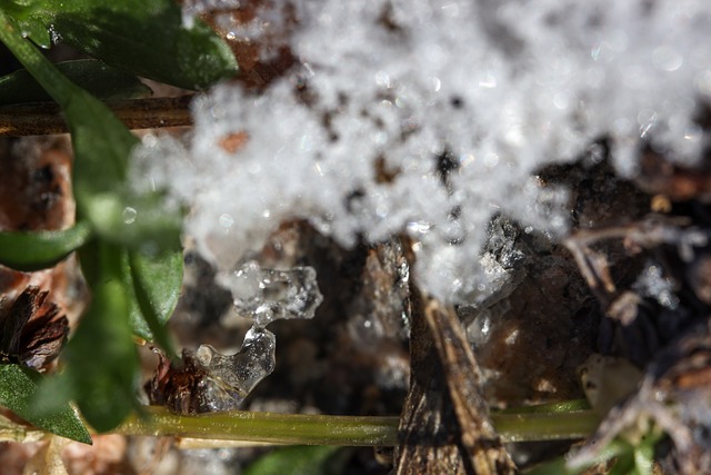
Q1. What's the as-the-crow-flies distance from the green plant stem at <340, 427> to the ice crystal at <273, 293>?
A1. Just about 10 millimeters.

